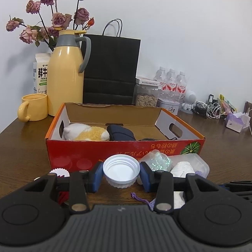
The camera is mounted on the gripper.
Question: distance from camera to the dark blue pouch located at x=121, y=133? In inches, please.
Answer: That's 13.2 inches.

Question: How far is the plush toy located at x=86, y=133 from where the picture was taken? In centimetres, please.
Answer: Somewhere near 27.9 centimetres.

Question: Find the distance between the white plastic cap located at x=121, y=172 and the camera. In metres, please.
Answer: Depth: 0.143 metres.

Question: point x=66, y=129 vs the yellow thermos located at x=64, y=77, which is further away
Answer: I think the yellow thermos located at x=64, y=77.

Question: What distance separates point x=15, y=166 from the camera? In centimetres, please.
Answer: Its depth is about 22.1 centimetres.

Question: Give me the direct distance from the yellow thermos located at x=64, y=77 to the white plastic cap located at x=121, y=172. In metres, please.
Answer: I'd say 0.405 metres.

